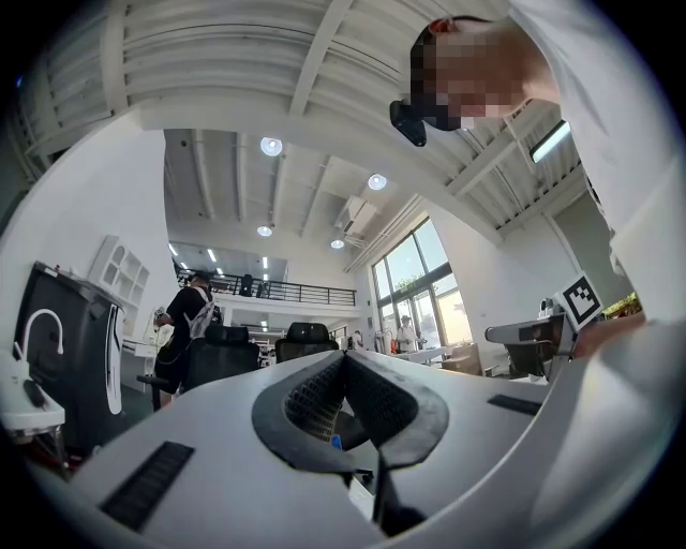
Q: Is the point at (233, 217) more in the foreground than the point at (310, 171)?
[A] Yes [B] No
A: B
Q: Which of the point at (254, 303) or the point at (371, 300) is the shorter distance from the camera?
[A] the point at (254, 303) [B] the point at (371, 300)
A: A
Q: camera to the point at (215, 293) distance pls
[A] 494 cm [B] 264 cm [C] 142 cm
A: A
Q: I'd like the distance from the camera to the point at (397, 254).
[A] 601 cm [B] 212 cm [C] 357 cm [D] 1012 cm
A: A
Q: What depth does the camera see the point at (474, 299) at?
[A] 84 cm [B] 159 cm [C] 300 cm [D] 44 cm
A: C
Q: I want to know how far the point at (310, 171) is from the point at (474, 299).
[A] 589 cm [B] 271 cm
A: A
Q: Straight-line distance, the point at (254, 303) to the point at (215, 293)?
[A] 147 cm [B] 269 cm
A: A
